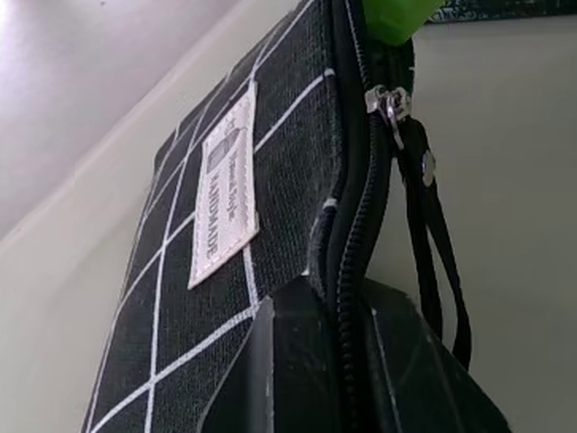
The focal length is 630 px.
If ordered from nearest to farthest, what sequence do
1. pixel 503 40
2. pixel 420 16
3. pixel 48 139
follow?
1. pixel 420 16
2. pixel 503 40
3. pixel 48 139

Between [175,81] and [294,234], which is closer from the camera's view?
[294,234]

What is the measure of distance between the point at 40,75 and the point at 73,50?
0.029 m

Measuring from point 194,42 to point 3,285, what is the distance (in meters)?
0.180

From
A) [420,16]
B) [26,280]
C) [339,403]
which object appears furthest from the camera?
[26,280]

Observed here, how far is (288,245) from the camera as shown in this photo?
112mm

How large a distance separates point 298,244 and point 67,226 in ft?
0.556

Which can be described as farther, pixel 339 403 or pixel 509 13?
pixel 509 13

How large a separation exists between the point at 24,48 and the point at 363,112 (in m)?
0.374

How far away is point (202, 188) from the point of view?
160 millimetres

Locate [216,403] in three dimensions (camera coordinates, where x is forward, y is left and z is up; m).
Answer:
(0.071, 0.008, -0.022)

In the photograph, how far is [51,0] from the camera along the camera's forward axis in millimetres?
492

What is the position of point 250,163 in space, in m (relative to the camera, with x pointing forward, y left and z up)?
(0.144, 0.009, 0.012)

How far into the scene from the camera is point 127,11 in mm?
422

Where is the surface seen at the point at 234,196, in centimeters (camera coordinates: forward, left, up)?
(14.3, 1.2, 0.4)

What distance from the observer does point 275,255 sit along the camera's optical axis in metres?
0.115

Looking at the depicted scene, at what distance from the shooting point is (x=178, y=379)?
123mm

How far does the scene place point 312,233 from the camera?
104 millimetres

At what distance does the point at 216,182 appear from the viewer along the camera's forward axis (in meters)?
0.155

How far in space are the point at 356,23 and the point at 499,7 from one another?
0.157 meters

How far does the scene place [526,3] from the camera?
26.3cm

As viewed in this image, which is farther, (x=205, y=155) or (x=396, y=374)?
(x=205, y=155)

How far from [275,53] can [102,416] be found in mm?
97
